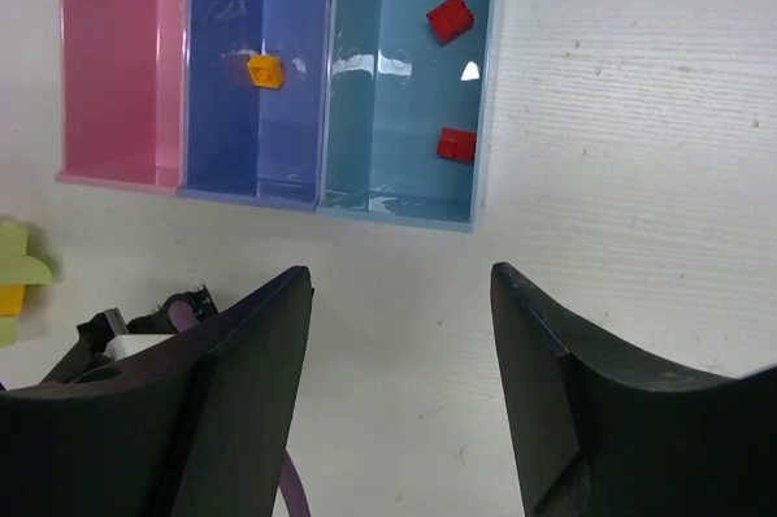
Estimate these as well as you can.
### Should a rope on the pink bin at pixel (117, 50) be pulled rightwards to centre it in the frame?
yes

### Hit the pink bin at pixel (117, 50) from its left side, as seen in the image: would it move toward the picture's middle?
yes

